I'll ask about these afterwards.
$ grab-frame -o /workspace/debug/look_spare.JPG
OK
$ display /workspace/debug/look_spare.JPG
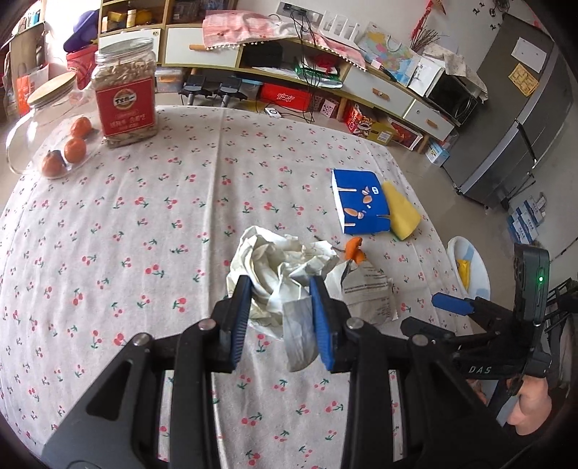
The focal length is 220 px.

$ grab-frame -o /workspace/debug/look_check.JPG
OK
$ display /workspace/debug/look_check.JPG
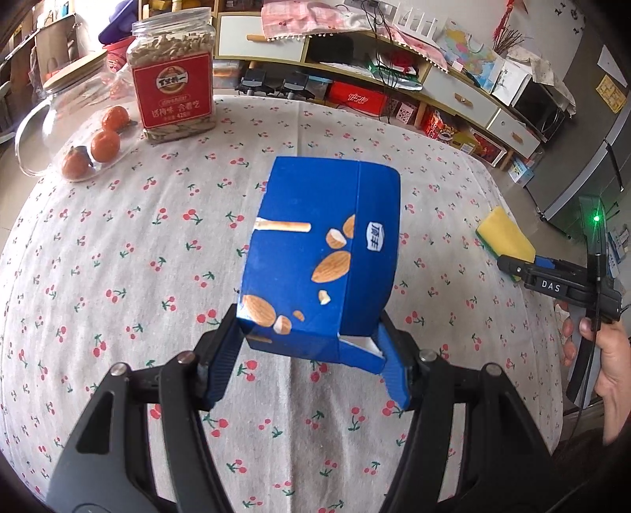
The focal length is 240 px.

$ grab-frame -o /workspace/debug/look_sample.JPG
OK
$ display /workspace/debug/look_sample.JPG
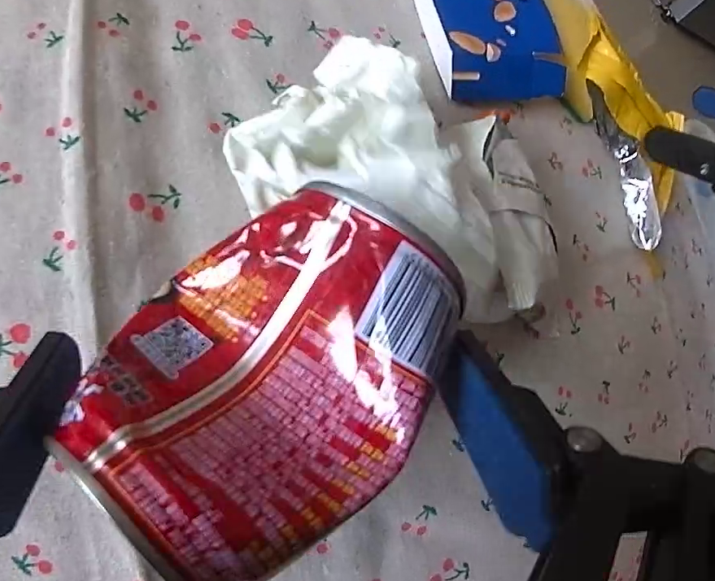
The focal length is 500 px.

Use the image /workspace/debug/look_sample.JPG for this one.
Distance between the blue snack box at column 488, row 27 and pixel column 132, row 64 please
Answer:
170 mm.
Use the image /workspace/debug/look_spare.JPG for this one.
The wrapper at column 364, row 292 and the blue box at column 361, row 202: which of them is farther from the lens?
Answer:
The blue box.
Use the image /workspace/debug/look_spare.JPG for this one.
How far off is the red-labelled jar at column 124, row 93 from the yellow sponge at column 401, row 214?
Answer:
414 mm.
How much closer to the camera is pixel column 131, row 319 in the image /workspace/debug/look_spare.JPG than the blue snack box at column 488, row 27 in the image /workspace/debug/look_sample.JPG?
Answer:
70 mm.
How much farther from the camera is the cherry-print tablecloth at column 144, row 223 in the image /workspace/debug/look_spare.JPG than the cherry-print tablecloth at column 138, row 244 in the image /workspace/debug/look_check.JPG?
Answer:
44 mm.
